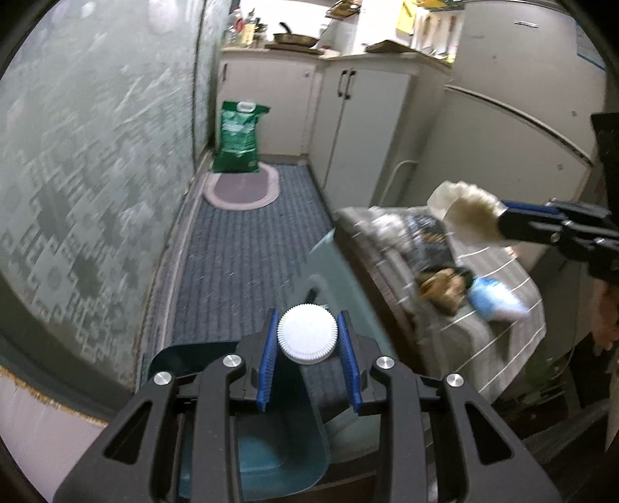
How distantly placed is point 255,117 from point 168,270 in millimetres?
988

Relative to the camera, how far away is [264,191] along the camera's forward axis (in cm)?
114.8

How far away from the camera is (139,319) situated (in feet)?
1.35

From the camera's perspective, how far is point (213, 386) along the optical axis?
0.06 metres

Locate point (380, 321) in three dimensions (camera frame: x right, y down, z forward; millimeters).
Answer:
(63, 56, 192)

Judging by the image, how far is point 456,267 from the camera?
198 mm

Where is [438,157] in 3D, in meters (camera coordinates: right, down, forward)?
(0.312, -0.235, 0.466)

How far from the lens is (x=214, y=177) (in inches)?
45.65

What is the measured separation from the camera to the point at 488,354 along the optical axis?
15.5cm

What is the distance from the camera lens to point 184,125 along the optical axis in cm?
65.6

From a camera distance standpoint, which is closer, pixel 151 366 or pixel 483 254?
pixel 151 366

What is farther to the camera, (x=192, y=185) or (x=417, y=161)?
(x=192, y=185)

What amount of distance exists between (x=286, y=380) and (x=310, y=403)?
0.372 ft

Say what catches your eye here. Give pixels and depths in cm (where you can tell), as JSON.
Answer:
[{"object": "white ribbed bottle cap", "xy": [307, 333], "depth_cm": 11.1}, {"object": "green bag", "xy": [237, 137], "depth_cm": 114.0}, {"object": "teal trash bin", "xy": [278, 460]}, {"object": "fridge", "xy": [502, 154]}, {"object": "blue-white wipes pack", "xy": [496, 299], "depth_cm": 16.4}, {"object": "oval mat", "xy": [242, 188], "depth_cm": 114.1}]

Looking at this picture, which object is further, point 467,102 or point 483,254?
point 467,102

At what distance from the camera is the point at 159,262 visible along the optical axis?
0.56 meters

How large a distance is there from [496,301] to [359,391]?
0.18 metres

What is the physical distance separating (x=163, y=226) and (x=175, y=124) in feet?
1.05
